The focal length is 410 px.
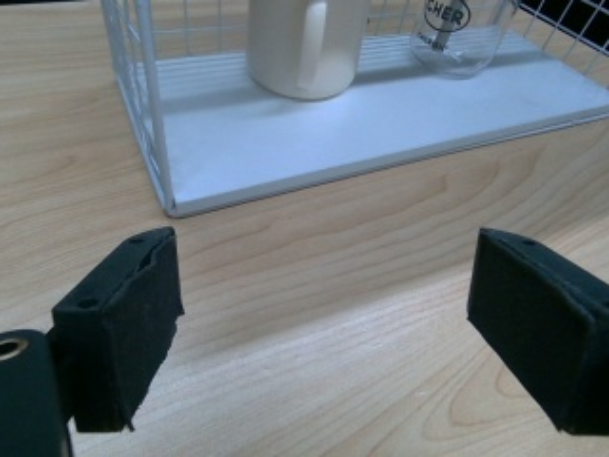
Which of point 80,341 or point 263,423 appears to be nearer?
point 80,341

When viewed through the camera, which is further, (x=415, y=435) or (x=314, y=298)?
(x=314, y=298)

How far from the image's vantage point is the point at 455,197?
0.280 meters

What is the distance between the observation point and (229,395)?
6.81 inches

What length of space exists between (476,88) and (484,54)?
1.04 inches

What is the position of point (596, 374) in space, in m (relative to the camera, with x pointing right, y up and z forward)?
(0.046, -0.023, 0.068)

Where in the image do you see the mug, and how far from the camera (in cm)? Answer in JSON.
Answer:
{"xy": [305, 46], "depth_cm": 24.4}

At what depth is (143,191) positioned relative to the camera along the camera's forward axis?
24.1 cm

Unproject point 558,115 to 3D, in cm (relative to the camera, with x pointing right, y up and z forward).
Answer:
(20.3, 9.1, 34.0)

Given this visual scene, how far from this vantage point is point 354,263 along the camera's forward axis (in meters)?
0.230

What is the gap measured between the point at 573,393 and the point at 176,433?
142 mm

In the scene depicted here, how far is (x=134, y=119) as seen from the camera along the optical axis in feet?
0.894

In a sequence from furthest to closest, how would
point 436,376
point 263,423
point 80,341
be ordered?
point 436,376, point 263,423, point 80,341

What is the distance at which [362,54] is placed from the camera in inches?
14.08

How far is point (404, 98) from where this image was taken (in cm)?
32.1

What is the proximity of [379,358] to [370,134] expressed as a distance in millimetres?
155

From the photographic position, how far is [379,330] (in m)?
0.205

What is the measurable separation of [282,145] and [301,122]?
0.029m
